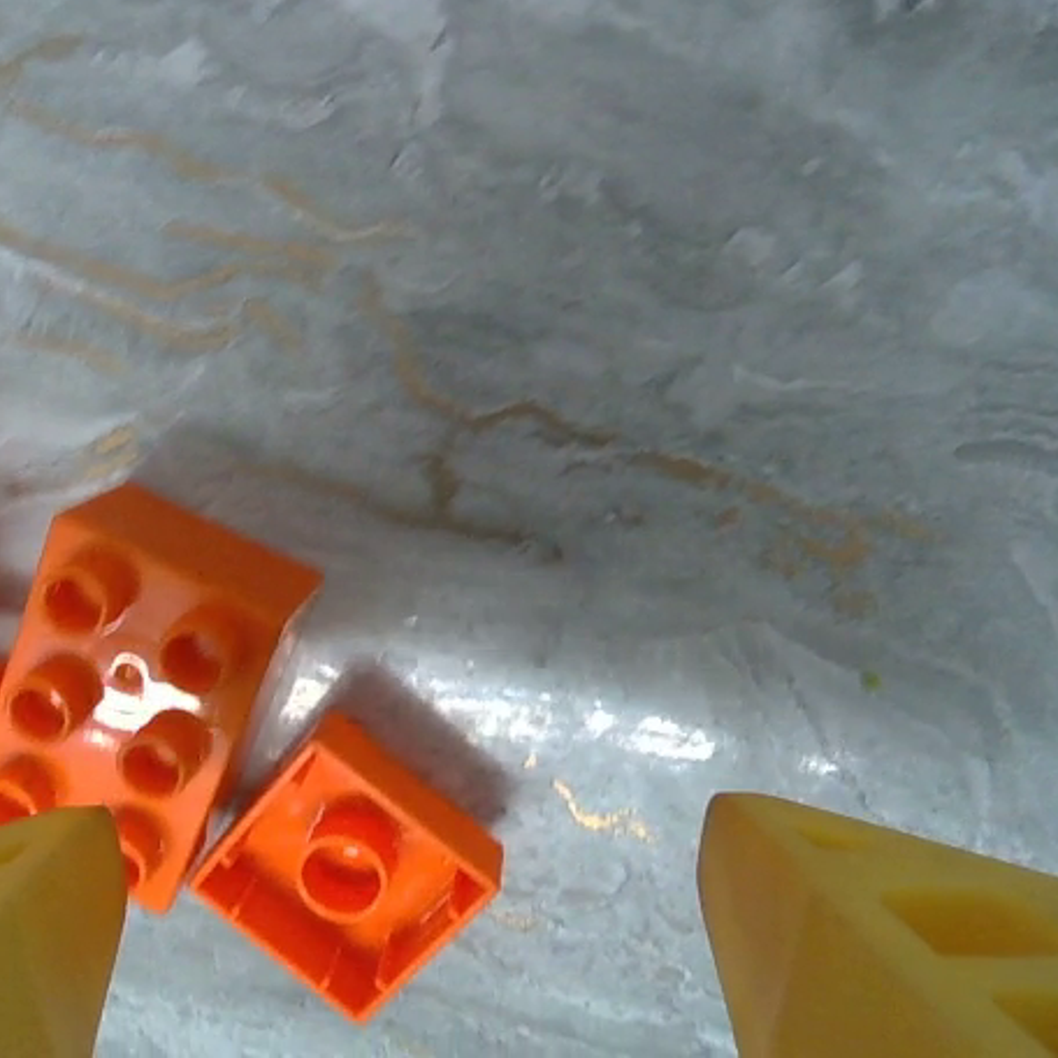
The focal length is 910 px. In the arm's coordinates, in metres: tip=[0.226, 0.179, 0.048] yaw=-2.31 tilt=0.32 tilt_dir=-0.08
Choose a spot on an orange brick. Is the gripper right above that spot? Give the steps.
Orange brick: at (349, 871)
Going straight down, the gripper lands at: (460, 707)
Error right in the image ≈ -0.015 m
Error up in the image ≈ -0.023 m
Image right, in the arm's axes = (cos(yaw), sin(yaw)) = (cos(-2.31), sin(-2.31)) = (-0.674, -0.739)
Image up, in the arm's axes = (-sin(yaw), cos(yaw)) = (0.739, -0.674)
Move = error right × image right + error up × image up = -0.015 × (-0.674, -0.739) + (-0.023) × (0.739, -0.674) = (-0.007, 0.027) m
Target = tip + move = (0.226, 0.179) + (-0.007, 0.027) = (0.219, 0.206) m
Distance to move = √((-0.007)² + 0.027²) = 0.028 m
Lined up (within 0.02 m)? 0.028 ≥ 0.02, so no
